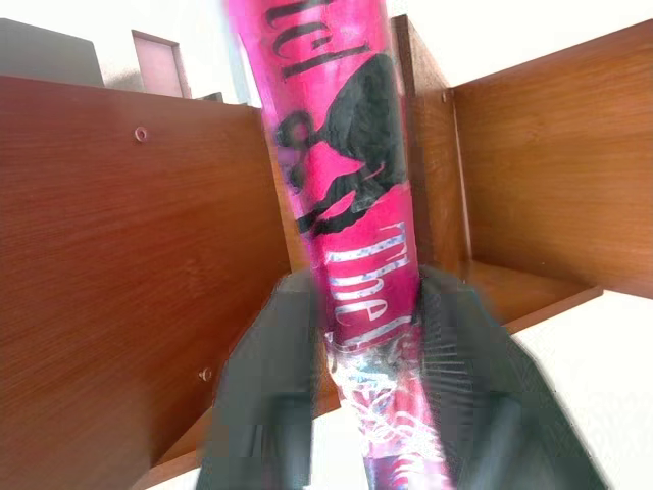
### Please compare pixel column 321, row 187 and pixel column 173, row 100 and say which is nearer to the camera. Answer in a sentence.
From the camera's viewpoint, the closer of pixel column 321, row 187 and pixel column 173, row 100 is pixel column 321, row 187.

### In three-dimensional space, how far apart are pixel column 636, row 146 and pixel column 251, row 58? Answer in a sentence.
The actual distance between pixel column 636, row 146 and pixel column 251, row 58 is close to 0.275 meters.

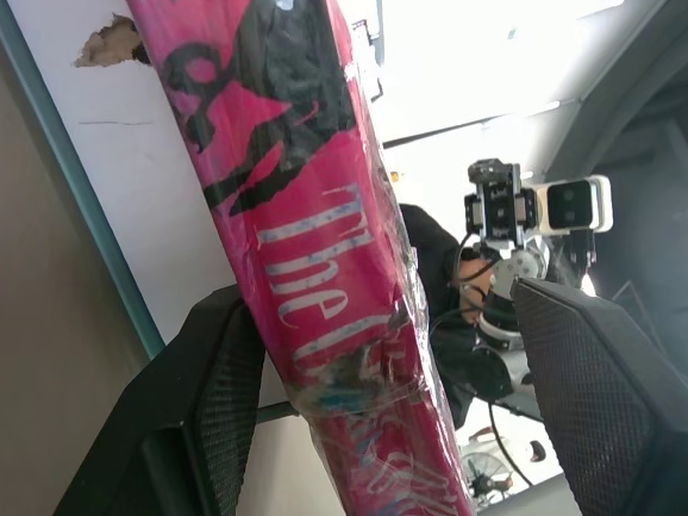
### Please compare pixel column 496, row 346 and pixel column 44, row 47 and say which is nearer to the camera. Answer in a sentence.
From the camera's viewpoint, the closer of pixel column 496, row 346 and pixel column 44, row 47 is pixel column 44, row 47.

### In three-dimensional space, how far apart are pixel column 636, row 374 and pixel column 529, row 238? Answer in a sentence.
The actual distance between pixel column 636, row 374 and pixel column 529, row 238 is close to 0.419 meters.

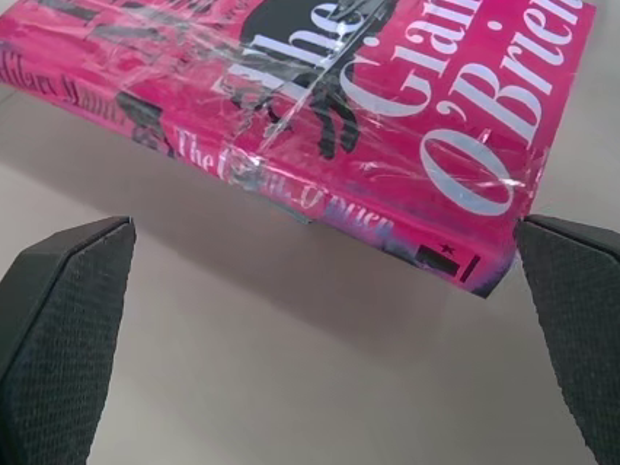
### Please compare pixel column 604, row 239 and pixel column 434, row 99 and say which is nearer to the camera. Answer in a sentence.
From the camera's viewpoint, the closer of pixel column 604, row 239 and pixel column 434, row 99 is pixel column 604, row 239.

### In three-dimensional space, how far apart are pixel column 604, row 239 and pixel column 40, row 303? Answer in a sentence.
The actual distance between pixel column 604, row 239 and pixel column 40, row 303 is close to 0.077 meters.

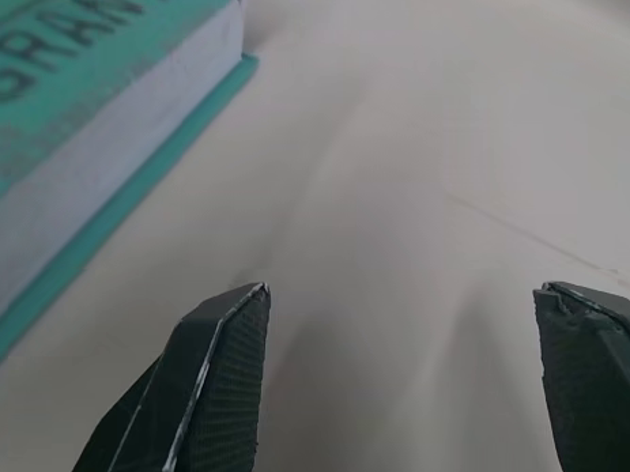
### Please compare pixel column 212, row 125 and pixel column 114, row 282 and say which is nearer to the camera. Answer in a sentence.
From the camera's viewpoint, the closer of pixel column 212, row 125 and pixel column 114, row 282 is pixel column 114, row 282.

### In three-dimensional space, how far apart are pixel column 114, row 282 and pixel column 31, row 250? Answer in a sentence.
The actual distance between pixel column 114, row 282 and pixel column 31, row 250 is close to 0.017 meters.

